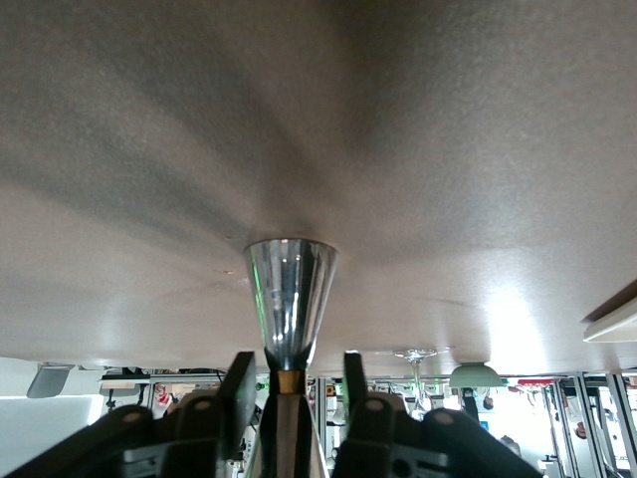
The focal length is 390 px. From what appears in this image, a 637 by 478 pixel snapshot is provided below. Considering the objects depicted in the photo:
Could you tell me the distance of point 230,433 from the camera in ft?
0.410

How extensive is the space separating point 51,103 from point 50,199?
0.050m

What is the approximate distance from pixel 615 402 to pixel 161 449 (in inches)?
70.39

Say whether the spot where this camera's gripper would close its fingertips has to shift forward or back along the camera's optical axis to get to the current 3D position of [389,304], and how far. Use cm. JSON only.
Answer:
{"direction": "forward", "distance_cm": 9.8}

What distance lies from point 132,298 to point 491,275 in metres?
0.209

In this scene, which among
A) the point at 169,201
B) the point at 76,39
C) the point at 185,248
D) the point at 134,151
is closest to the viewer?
the point at 76,39

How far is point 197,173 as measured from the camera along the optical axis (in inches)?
4.01

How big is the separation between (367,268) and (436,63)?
0.124 m

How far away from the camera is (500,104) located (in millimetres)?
78

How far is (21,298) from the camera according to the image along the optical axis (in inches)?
9.25

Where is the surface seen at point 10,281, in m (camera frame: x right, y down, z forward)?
(-0.163, 0.020, 0.200)

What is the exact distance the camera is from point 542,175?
10.5 centimetres

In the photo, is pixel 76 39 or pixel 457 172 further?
pixel 457 172

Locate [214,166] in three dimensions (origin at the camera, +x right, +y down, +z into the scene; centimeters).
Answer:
(-2.7, -2.0, 9.9)

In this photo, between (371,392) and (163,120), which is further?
(371,392)

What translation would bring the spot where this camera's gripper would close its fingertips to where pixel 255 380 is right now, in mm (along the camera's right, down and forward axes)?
(-18, -3, 2)

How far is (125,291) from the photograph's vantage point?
0.728ft

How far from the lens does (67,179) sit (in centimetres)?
10.4

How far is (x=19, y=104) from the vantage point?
0.076 m

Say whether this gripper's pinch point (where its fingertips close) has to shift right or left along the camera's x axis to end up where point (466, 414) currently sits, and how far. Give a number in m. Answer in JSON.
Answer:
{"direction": "right", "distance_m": 0.052}

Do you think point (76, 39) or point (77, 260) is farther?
point (77, 260)

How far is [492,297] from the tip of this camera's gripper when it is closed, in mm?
147

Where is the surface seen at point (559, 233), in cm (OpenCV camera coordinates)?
(9.0, -0.4, 14.5)

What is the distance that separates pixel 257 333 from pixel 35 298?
19.5 cm

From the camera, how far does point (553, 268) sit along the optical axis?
187 mm

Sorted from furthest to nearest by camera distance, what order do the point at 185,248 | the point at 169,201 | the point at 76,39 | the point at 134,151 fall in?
the point at 185,248
the point at 169,201
the point at 134,151
the point at 76,39

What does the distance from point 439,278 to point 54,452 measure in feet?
0.561
